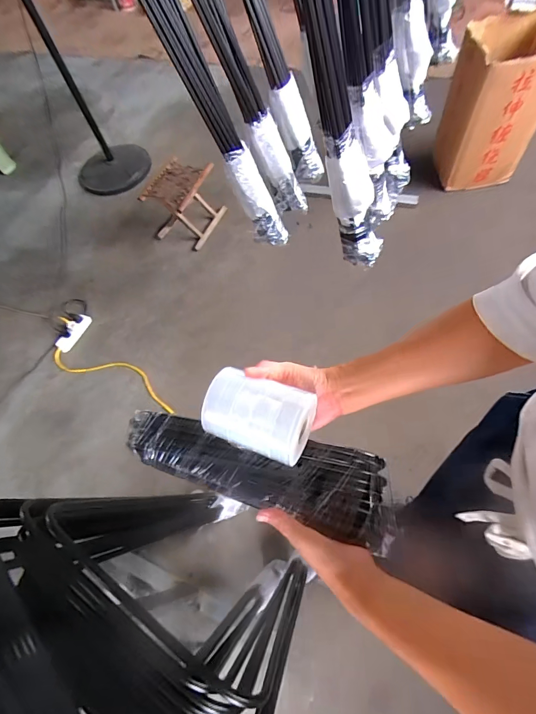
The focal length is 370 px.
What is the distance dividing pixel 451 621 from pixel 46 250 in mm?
1949

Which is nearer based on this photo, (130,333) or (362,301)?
(130,333)

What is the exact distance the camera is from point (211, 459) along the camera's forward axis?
17.11 inches

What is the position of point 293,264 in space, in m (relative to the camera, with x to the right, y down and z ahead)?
(0.127, -0.457, 1.841)

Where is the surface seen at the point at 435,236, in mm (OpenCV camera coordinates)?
(860, -619, 1900)

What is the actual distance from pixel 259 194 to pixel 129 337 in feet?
3.148

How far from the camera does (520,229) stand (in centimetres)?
181.0

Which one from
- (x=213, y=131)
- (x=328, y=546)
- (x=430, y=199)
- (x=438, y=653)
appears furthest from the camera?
(x=430, y=199)

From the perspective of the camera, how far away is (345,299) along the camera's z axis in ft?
6.419

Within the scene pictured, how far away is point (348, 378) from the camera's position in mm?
399

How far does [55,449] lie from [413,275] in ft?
6.025

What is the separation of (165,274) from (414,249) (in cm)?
126.2

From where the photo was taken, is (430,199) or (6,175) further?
(6,175)

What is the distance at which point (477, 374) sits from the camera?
1.181 feet

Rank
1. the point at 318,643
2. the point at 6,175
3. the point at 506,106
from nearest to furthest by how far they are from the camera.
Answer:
the point at 318,643, the point at 506,106, the point at 6,175

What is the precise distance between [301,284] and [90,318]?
99.6 cm

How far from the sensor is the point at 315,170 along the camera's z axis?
3.407 ft

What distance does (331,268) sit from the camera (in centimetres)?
191.5

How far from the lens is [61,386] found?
1512mm

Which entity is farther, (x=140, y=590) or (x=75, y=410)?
(x=75, y=410)

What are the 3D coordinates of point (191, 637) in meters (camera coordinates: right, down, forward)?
(-0.217, 0.791, 1.047)

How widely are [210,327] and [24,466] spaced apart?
2.817ft

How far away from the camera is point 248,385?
0.387 metres
